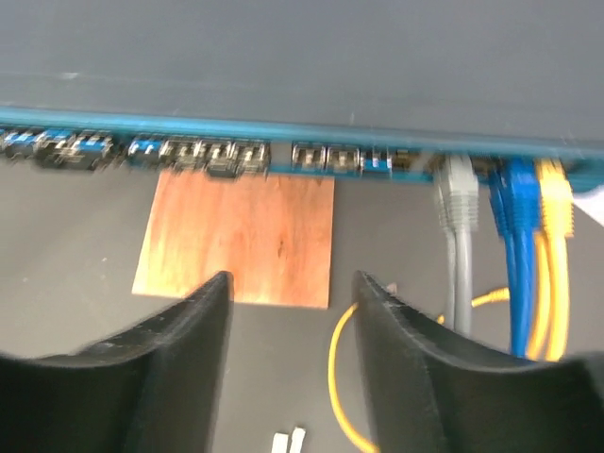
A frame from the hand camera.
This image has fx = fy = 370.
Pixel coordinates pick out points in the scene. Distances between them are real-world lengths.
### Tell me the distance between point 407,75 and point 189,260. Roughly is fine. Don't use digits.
Three hundred thirty-seven millimetres.

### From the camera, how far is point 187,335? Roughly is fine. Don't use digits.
Eighty-nine millimetres.

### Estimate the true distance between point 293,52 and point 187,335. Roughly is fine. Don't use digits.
One hundred twenty-nine millimetres.

